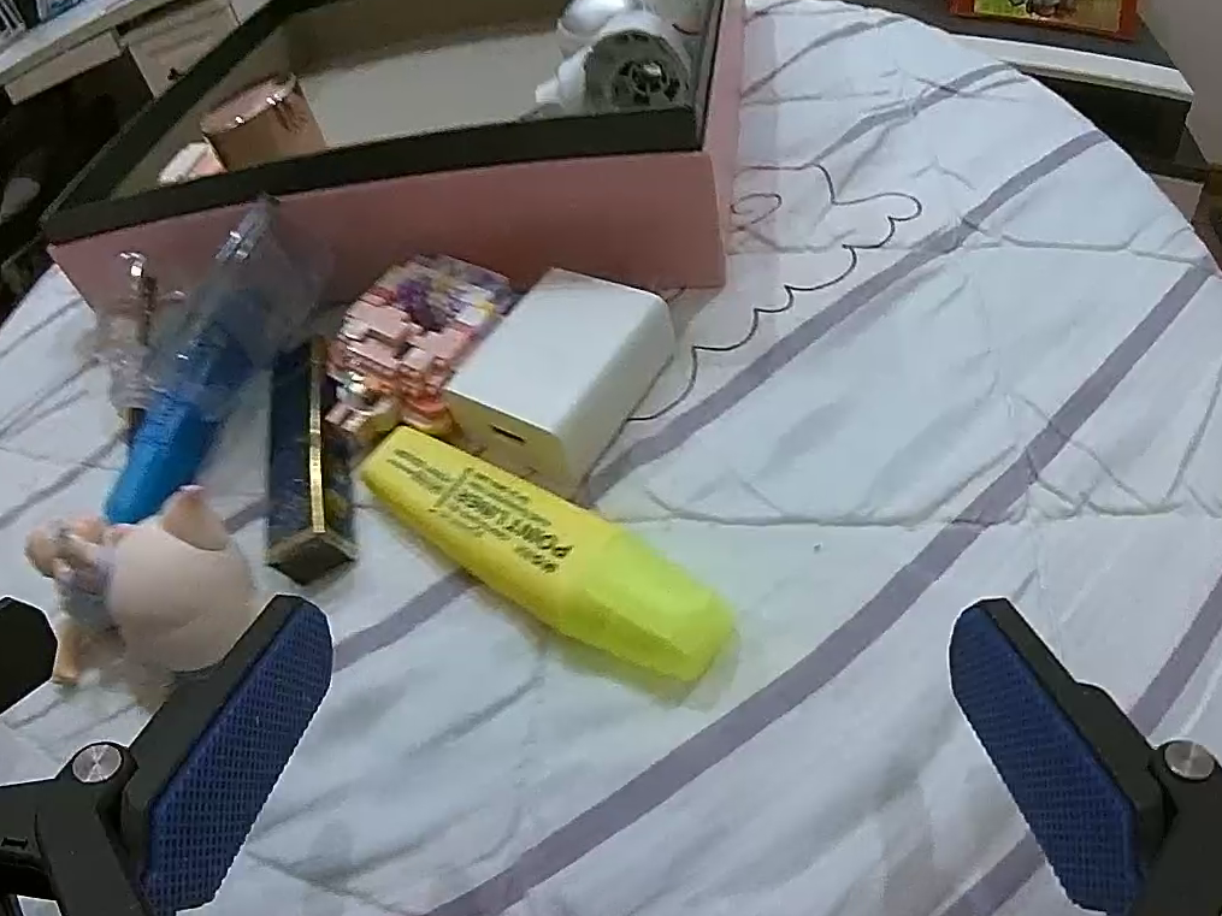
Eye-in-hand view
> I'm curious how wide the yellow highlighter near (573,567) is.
2.5cm
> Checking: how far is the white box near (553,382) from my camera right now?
17.7cm
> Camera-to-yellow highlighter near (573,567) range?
15.0cm
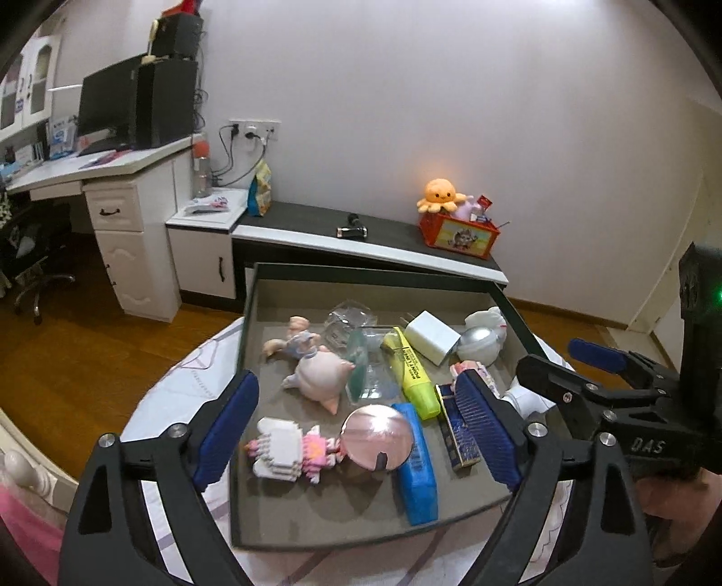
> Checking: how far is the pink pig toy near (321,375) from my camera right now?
19.5cm
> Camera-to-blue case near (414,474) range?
16.4cm
